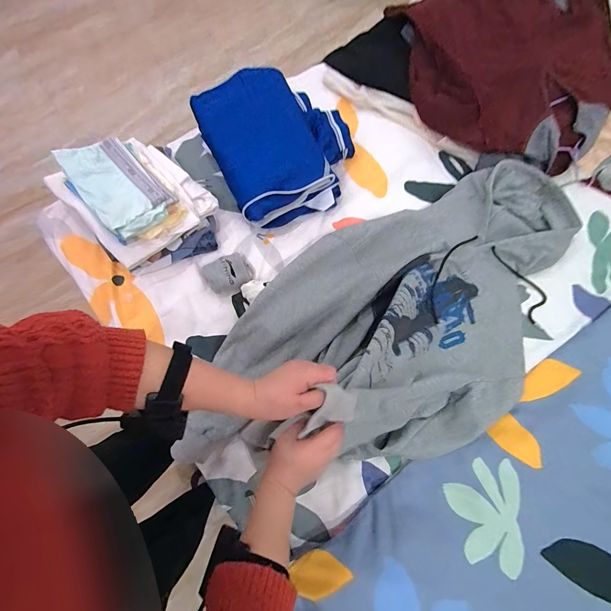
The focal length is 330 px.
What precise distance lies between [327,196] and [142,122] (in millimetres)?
1309

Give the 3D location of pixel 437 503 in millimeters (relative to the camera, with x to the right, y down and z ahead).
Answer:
(241, 363, 597)

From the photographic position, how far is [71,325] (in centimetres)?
28.9

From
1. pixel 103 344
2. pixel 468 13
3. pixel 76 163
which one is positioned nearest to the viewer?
pixel 103 344

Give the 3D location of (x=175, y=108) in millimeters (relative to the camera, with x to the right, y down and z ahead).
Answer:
(-623, -942, 1556)

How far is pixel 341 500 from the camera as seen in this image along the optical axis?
2.072 feet

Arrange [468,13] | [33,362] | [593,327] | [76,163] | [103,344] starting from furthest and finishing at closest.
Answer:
1. [468,13]
2. [593,327]
3. [76,163]
4. [103,344]
5. [33,362]

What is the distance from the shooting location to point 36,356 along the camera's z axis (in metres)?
0.257

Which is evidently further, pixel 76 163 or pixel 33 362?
pixel 76 163

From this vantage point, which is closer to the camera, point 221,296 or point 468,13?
point 221,296

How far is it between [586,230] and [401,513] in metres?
0.776

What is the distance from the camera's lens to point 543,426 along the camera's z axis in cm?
64.3

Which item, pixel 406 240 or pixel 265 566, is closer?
pixel 265 566

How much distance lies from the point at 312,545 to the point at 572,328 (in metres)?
0.701

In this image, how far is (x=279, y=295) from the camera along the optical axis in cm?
66.6

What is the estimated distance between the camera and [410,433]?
0.613 metres

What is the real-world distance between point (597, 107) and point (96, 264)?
119.2 centimetres

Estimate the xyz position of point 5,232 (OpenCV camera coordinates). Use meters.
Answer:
(-1.270, -0.309, 1.375)

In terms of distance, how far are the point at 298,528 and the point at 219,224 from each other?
25.58 inches

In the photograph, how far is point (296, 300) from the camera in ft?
2.209

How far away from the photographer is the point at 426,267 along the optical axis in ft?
2.294

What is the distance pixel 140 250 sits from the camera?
625mm

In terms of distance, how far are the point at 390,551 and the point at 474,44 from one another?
3.580ft
